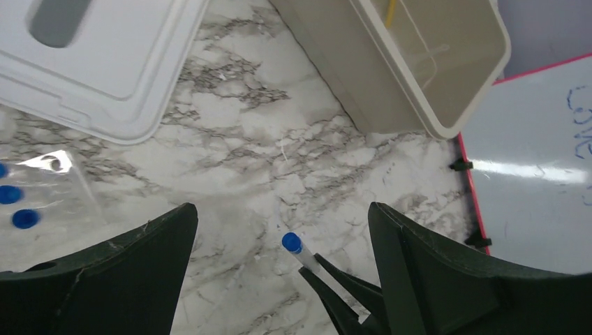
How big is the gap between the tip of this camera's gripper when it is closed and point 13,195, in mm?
193

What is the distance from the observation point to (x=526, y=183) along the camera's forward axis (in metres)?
0.530

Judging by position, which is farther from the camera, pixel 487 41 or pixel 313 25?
pixel 487 41

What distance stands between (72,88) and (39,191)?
0.323ft

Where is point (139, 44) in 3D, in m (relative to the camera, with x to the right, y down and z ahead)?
(-0.161, -0.128, 0.303)

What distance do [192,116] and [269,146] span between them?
100mm

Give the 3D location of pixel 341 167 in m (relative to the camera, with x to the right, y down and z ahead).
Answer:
(0.062, -0.005, 0.441)

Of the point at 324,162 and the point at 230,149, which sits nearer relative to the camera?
the point at 230,149

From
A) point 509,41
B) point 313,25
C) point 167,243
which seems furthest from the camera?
point 509,41

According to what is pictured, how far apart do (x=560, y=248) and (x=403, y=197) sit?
0.308m

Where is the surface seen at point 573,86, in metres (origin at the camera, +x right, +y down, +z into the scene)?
(0.448, -0.137, 0.488)

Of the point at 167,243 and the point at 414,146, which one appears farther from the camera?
the point at 414,146

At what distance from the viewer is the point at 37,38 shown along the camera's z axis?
10.35 inches

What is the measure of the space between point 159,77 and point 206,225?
16.8 centimetres

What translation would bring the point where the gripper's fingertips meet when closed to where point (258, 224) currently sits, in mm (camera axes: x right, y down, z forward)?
(-43, 47, 226)

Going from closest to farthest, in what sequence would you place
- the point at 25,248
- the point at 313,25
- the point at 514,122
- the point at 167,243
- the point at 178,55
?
1. the point at 167,243
2. the point at 25,248
3. the point at 178,55
4. the point at 313,25
5. the point at 514,122

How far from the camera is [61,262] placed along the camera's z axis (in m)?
0.076

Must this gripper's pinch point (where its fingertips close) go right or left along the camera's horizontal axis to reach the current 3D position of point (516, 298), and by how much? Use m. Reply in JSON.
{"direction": "right", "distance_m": 0.045}

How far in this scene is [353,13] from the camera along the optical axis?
11.76 inches

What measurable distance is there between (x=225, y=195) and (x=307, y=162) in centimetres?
12.0

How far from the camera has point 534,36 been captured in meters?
0.654

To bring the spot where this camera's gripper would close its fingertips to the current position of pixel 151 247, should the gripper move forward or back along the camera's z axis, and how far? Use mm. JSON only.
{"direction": "back", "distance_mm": 49}

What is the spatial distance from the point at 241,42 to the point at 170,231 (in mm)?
316

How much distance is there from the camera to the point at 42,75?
0.264 m

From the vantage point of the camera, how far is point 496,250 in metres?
0.564

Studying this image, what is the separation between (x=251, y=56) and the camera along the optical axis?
14.87 inches

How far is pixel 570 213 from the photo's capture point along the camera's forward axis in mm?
520
